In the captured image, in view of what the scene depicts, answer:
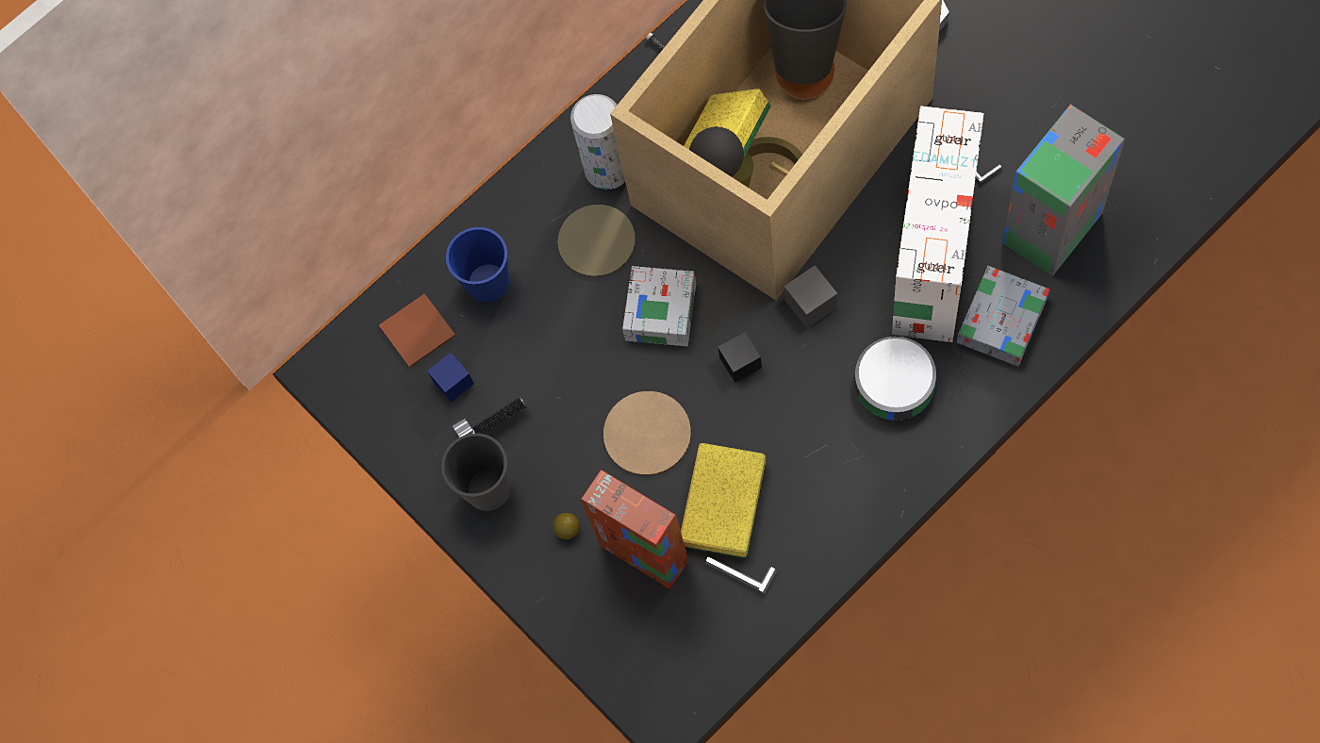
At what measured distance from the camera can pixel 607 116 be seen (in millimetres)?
2103

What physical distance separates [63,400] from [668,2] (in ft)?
3.50

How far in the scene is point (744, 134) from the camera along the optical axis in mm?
2099

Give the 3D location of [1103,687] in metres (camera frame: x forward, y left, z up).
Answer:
(2.600, -0.582, -0.415)

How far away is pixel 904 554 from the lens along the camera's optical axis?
8.802ft

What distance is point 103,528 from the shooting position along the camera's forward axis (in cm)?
279.1

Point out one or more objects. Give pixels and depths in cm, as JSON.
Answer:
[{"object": "coaster", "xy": [647, 433], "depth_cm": 211.5}, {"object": "can", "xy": [895, 378], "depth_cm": 208.0}]

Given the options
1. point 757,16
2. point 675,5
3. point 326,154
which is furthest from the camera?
point 675,5

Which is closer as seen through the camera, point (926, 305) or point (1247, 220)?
point (926, 305)

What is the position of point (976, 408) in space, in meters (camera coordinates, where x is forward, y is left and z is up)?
(2.098, -0.335, -0.039)

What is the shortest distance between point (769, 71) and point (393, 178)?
68.6 cm

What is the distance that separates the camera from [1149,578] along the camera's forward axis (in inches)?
104.11

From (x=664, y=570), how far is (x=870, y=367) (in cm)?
31.5

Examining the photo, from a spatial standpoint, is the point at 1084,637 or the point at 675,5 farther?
the point at 675,5

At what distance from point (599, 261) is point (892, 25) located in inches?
16.05

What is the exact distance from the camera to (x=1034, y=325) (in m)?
2.11

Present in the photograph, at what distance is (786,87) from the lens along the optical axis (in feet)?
7.22

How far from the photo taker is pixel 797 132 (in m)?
2.22
